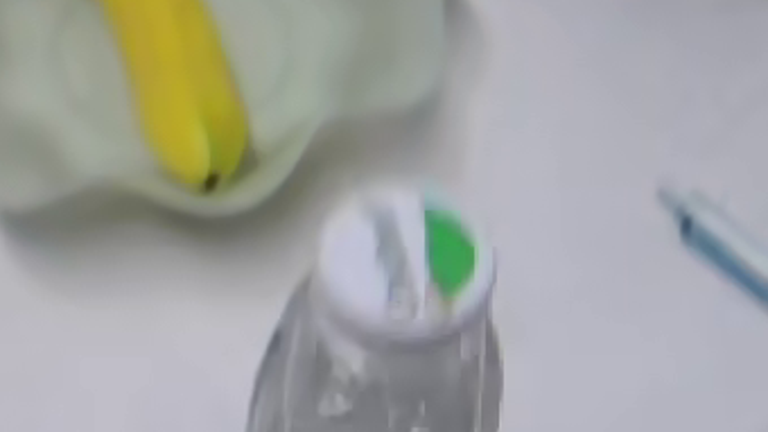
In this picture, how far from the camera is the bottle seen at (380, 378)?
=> 20.1 cm.
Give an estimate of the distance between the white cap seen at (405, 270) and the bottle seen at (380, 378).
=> 2.5 cm.
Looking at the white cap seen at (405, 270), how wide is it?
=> 3.0 cm.
